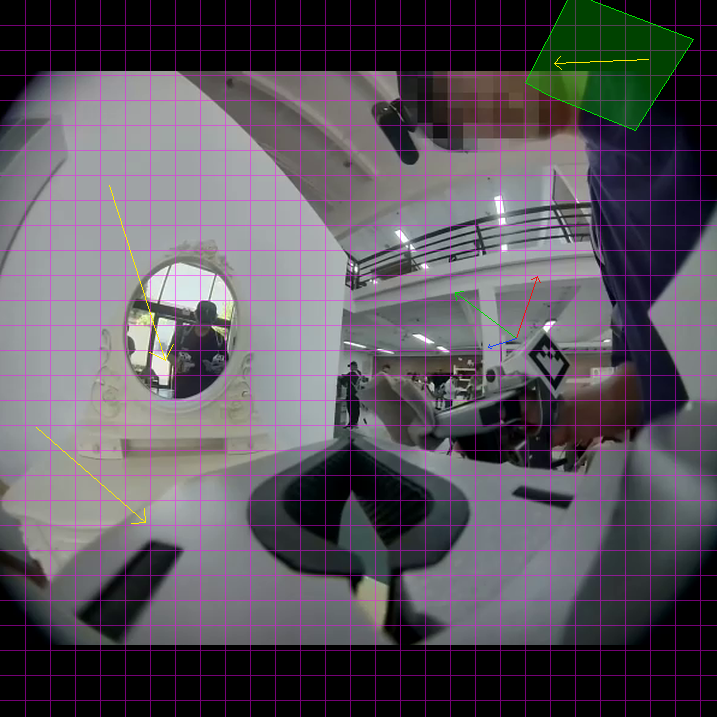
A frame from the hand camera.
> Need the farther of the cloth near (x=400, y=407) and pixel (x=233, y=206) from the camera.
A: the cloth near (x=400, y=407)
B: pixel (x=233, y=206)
B
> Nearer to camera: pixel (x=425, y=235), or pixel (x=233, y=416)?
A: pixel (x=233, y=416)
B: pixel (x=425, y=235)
A
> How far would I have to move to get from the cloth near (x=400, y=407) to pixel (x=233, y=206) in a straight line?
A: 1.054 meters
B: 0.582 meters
A
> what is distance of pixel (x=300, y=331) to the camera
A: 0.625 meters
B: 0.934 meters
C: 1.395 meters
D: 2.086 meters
B
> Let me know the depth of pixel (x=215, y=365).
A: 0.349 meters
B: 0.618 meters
B
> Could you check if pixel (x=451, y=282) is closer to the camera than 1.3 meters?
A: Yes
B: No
B
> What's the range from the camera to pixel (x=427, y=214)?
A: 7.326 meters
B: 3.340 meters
B
